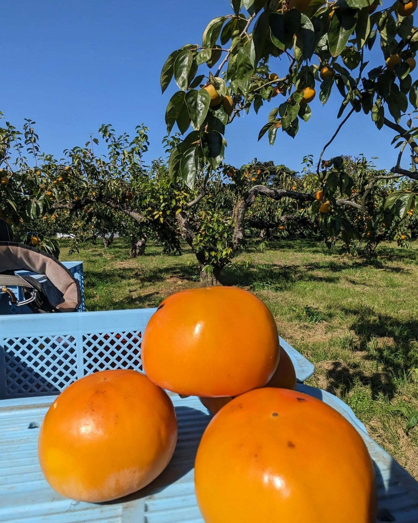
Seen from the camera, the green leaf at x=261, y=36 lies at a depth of 1.131 m.
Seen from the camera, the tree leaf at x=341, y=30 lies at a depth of 1.209 m.
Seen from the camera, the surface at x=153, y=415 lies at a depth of 0.965 m.
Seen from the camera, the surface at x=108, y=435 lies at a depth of 0.912 m.
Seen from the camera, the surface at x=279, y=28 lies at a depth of 1.116 m.
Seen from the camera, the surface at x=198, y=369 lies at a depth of 0.928 m.
